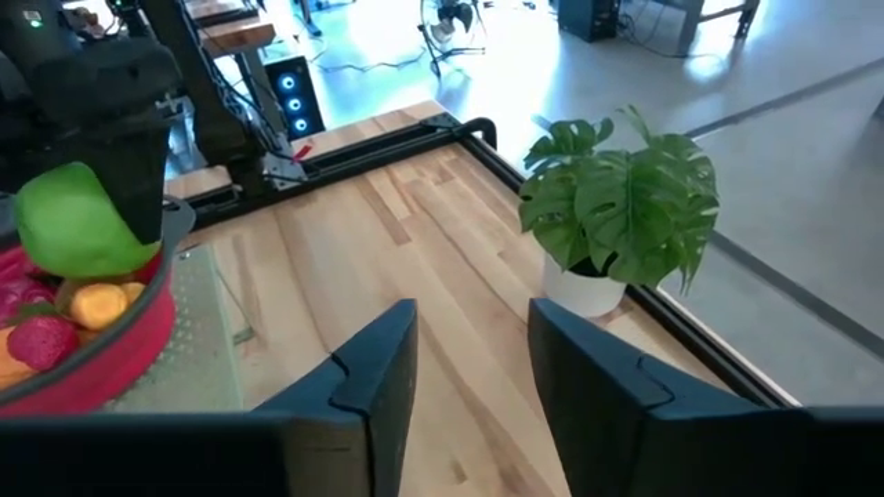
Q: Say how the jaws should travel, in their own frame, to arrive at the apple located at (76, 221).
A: 230 millimeters left; 25 millimeters down; 161 millimeters forward.
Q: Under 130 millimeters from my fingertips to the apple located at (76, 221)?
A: No.
